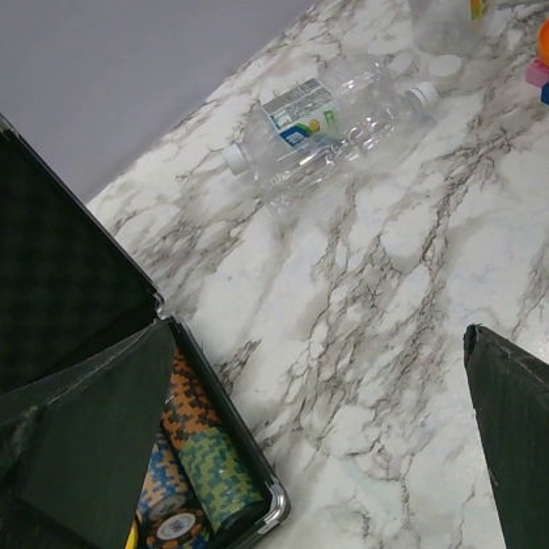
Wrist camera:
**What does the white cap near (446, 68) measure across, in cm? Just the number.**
3.7

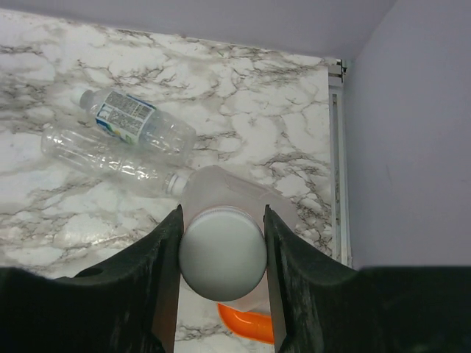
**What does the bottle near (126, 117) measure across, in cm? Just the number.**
6.5

